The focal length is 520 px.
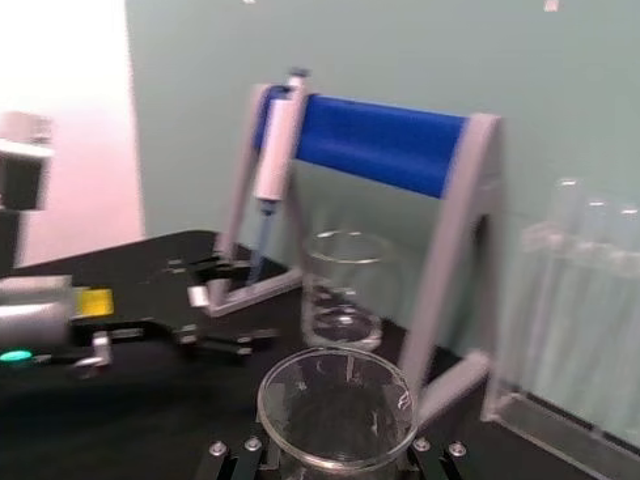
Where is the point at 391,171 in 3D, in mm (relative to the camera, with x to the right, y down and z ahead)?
(64, -61, 460)

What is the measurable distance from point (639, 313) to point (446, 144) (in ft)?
0.690

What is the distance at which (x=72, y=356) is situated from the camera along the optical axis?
37.4 cm

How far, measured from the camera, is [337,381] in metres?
0.172

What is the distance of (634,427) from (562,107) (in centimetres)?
28.7

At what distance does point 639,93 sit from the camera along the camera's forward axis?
39.9 cm

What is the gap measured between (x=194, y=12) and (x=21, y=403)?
24.63 inches

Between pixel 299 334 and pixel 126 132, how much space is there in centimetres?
67.1

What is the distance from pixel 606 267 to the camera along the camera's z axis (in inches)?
15.19

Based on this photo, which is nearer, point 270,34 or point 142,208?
point 270,34

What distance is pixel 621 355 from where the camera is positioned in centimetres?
44.4

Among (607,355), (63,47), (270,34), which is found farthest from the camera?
(63,47)

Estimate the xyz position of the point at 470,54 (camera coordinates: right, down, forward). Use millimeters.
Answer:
(144, -178, 494)

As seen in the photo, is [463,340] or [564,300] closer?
[564,300]

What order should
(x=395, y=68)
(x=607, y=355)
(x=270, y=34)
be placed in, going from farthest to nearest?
(x=270, y=34), (x=395, y=68), (x=607, y=355)

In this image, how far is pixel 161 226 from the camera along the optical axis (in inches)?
42.22

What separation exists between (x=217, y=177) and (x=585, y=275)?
0.603 metres

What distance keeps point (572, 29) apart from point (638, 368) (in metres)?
0.289

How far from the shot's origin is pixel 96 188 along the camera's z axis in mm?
1046

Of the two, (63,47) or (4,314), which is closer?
(4,314)

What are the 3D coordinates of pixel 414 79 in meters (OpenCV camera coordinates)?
(0.099, -0.170, 0.547)

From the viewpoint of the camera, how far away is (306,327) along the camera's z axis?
0.570 m

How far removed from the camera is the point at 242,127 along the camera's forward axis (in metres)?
0.791
